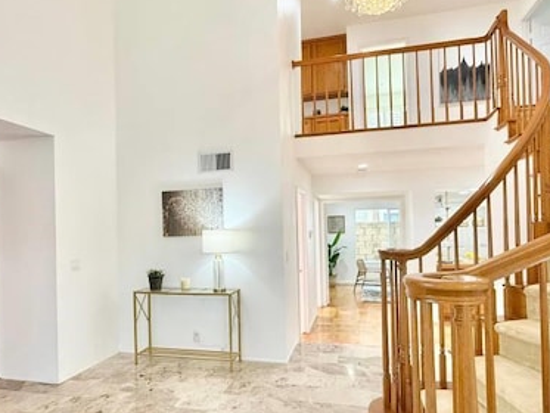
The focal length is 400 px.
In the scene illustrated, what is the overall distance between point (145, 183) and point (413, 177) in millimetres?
4622

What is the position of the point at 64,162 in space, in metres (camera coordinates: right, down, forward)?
(-2.08, -0.42, 3.94)

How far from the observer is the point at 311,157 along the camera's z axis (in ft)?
17.8

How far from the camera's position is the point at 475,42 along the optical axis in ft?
15.8

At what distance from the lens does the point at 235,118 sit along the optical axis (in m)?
4.47

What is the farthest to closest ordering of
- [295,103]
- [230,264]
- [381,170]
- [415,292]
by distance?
[381,170] → [295,103] → [230,264] → [415,292]

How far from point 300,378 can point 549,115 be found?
2900mm

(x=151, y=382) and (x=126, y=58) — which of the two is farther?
(x=126, y=58)

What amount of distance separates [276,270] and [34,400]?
2471 mm

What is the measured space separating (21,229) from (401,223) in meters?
5.89

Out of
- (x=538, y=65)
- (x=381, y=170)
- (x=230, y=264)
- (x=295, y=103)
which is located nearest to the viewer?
(x=538, y=65)

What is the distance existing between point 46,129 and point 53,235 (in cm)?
99

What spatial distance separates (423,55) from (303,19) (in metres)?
2.29

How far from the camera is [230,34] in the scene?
14.9 ft

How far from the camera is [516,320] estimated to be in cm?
245

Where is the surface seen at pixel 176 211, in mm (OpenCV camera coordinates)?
(-1122, 71, 4530)

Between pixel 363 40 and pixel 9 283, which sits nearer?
pixel 9 283

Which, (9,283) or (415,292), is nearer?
(415,292)

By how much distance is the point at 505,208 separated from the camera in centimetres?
274

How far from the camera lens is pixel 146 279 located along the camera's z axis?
4.60 metres

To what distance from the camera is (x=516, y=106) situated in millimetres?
4161

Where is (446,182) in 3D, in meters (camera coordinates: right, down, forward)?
(2.92, -0.39, 7.05)

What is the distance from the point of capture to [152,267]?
4.58m
